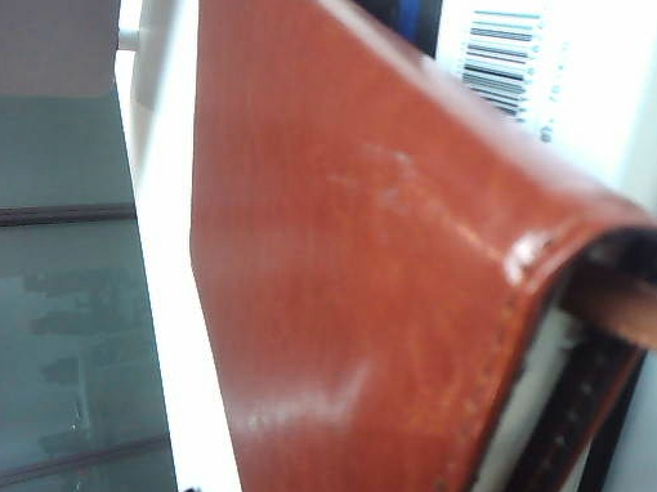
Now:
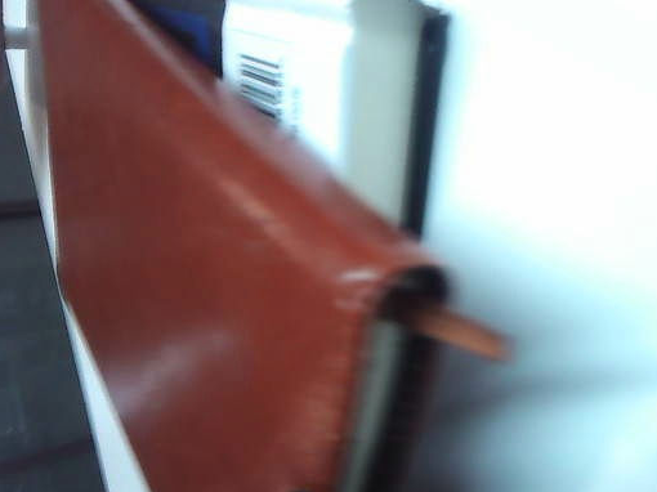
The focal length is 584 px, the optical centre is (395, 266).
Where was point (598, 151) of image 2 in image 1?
out of view
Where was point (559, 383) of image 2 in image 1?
out of view
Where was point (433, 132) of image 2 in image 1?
out of view
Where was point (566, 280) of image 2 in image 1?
out of view
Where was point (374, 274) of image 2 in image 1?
moved
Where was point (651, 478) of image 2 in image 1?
out of view
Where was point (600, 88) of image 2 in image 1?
out of view
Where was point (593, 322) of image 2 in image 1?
out of view
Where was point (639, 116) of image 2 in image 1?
out of view
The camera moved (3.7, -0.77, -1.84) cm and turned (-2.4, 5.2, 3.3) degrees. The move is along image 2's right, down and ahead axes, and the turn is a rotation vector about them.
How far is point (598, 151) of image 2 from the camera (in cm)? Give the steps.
Match in image 1: out of view, so can't triangulate
Depth by eye ≈ 9.2 cm
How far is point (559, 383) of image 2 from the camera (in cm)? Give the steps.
Match in image 1: out of view, so can't triangulate
Depth by eye ≈ 10.7 cm
